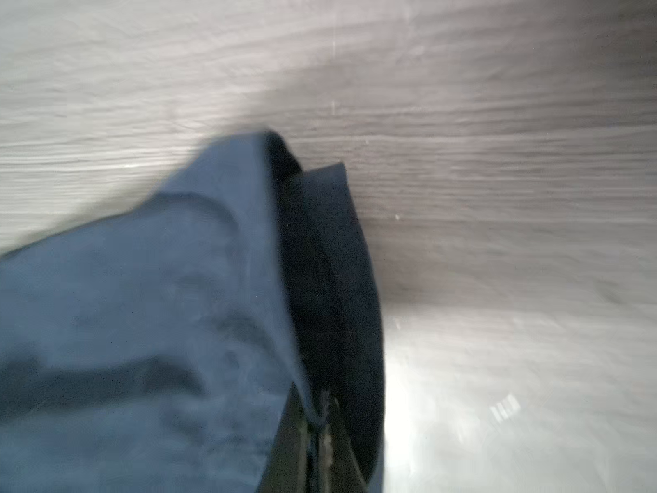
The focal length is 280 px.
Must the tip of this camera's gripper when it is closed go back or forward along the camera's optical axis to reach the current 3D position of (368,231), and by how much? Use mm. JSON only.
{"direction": "forward", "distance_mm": 32}

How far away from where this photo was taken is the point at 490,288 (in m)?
0.117

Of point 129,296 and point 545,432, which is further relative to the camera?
point 129,296

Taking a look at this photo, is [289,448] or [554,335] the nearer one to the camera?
[289,448]

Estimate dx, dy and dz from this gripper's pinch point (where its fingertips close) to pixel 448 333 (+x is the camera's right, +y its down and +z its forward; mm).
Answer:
(54, -14, 29)

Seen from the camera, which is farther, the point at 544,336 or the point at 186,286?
the point at 186,286

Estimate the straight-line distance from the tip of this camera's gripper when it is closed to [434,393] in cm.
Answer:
6.2

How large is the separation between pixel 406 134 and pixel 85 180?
179 mm

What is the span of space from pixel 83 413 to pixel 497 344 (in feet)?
0.743

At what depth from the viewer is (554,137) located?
0.105 m

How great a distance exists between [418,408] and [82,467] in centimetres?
19.9

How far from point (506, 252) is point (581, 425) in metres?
0.076

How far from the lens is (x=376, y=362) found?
0.131 m

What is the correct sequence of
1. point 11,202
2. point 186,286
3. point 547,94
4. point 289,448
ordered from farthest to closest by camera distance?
point 11,202, point 186,286, point 547,94, point 289,448

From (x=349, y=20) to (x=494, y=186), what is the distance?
9.0 centimetres

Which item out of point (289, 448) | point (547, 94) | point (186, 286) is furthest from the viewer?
point (186, 286)

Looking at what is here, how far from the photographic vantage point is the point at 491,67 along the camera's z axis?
0.108 meters

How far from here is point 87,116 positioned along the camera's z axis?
157 millimetres

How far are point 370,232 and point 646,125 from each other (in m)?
0.105

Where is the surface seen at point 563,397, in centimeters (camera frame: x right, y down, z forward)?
(9.9, 6.0, 11.5)

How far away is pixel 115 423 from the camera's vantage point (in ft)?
0.511

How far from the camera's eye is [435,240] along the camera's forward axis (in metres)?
0.120

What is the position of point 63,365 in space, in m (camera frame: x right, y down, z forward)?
(-0.158, 0.067, 0.167)

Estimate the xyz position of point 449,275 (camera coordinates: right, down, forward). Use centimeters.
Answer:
(5.3, 1.2, 12.0)

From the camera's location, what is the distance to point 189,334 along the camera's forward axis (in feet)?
0.466

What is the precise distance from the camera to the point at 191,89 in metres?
0.139

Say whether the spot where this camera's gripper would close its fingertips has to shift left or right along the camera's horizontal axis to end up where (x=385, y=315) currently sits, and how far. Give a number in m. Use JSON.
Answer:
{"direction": "right", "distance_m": 0.027}
